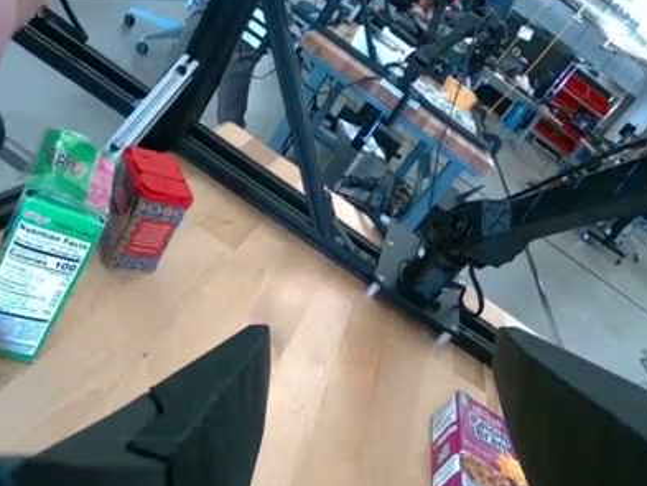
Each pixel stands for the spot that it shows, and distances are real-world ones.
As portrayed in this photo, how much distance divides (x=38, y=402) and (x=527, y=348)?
0.316 m

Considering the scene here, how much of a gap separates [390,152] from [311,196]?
2.985 metres

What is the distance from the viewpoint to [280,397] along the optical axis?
0.431 metres

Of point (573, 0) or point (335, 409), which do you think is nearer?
point (335, 409)

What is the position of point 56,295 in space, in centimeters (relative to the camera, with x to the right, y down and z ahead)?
(-15.1, 3.0, 30.6)

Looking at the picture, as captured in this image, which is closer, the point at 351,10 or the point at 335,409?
the point at 335,409

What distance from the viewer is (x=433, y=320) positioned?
65.0 centimetres

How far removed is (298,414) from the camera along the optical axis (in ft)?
1.408

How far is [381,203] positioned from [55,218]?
2439mm

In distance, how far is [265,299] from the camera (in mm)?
525

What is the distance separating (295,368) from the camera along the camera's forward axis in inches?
18.49

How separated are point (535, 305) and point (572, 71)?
9.107 feet

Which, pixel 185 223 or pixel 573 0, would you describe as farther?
pixel 573 0

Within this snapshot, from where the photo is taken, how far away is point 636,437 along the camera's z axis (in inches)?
2.47

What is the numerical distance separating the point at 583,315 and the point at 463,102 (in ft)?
7.868

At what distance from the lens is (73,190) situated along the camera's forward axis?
0.288 m

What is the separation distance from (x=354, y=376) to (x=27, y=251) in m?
0.316

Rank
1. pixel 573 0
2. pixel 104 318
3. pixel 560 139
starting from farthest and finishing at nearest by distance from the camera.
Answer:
pixel 560 139
pixel 573 0
pixel 104 318

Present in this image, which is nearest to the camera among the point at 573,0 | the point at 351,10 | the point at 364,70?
the point at 364,70

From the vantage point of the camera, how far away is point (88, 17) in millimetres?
3051

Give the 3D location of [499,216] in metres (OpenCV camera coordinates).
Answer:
(0.195, -0.029, 0.587)

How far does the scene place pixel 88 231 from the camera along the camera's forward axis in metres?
0.285

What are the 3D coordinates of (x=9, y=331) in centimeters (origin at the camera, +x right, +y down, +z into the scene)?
(-18.3, 5.2, 31.4)
